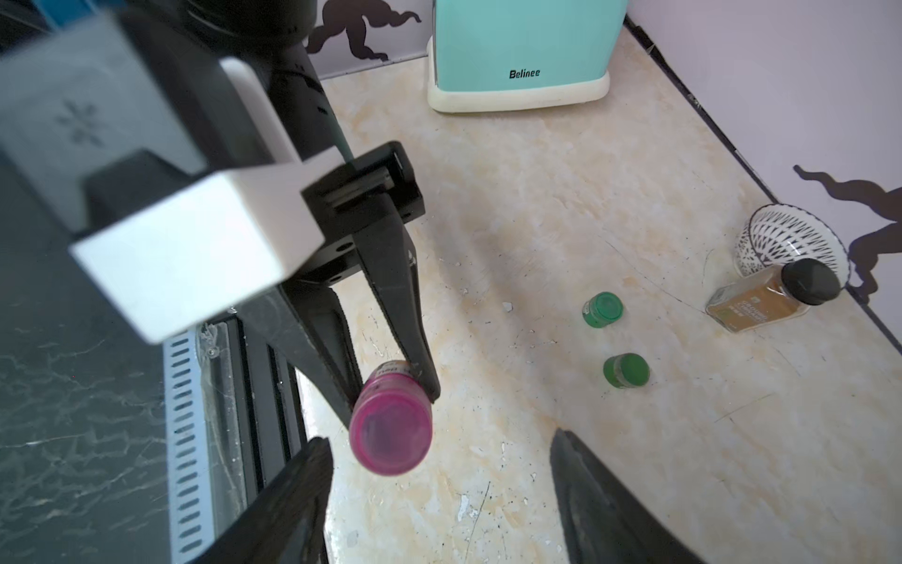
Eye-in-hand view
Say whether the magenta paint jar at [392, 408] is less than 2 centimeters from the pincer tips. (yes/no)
no
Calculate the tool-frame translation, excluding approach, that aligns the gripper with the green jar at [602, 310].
18.4 centimeters to the right / 11.0 centimeters down
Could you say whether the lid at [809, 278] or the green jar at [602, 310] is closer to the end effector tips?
the green jar
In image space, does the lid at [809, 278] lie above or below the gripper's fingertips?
above
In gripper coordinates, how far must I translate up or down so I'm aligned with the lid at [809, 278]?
5.6 centimeters down
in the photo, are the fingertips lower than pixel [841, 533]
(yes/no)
no
